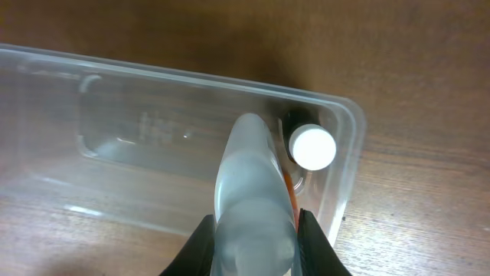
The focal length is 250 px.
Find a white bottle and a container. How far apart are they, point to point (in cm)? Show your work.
White bottle: pixel (256, 244), depth ≈ 7.2 cm
Container: pixel (116, 126), depth ≈ 30.7 cm
Difference in the image plane ≈ 16.6 cm
Depth difference = 30.7 − 7.2 = 23.5 cm
Distance = √(difference in the image plane² + depth difference²) = √(16.6² + 23.5²) = 28.8 cm
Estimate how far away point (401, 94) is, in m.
0.26
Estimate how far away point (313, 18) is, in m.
0.26
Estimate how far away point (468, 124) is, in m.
0.26
